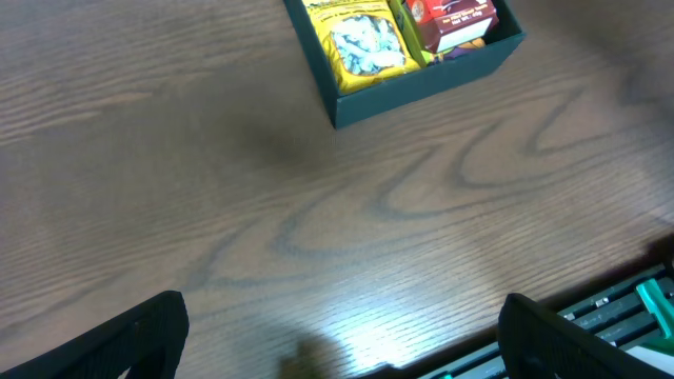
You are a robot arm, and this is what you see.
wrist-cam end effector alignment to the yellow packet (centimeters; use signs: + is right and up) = (1.6, 7.3)
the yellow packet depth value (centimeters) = 37.4
